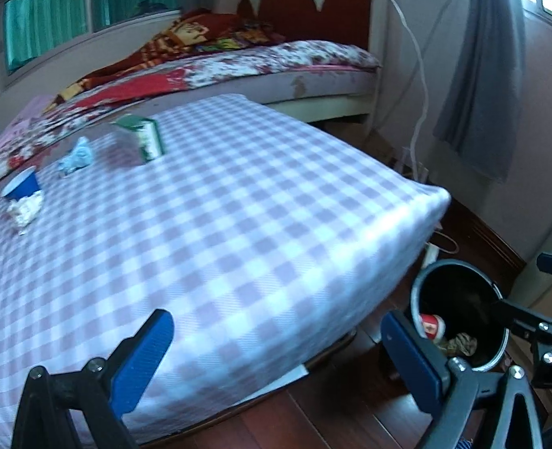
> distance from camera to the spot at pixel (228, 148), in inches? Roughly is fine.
12 in.
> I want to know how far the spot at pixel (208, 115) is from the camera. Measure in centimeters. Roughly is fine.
42 cm.
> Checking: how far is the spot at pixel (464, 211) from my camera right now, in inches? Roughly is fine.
31 in.
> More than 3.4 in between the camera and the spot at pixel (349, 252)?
Yes.
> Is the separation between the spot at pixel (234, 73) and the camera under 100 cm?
Yes.
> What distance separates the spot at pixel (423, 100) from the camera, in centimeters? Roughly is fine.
79 cm.
